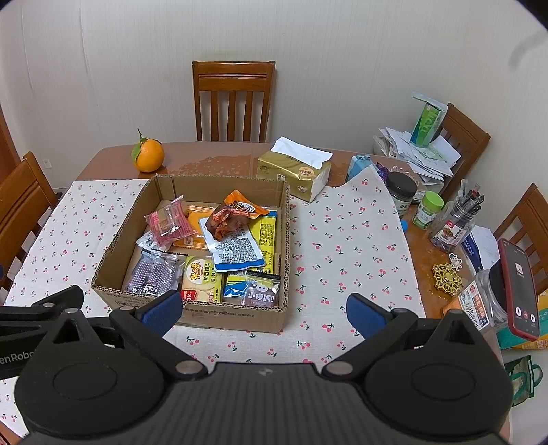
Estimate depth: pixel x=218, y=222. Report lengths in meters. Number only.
0.369
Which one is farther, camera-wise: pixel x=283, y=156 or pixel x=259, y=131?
pixel x=259, y=131
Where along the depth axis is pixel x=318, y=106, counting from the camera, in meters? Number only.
1.180
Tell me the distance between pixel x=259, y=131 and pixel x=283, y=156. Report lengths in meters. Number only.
0.765
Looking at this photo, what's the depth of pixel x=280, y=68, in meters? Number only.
1.033
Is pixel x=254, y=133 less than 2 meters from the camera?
yes
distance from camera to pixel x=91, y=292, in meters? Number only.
0.340
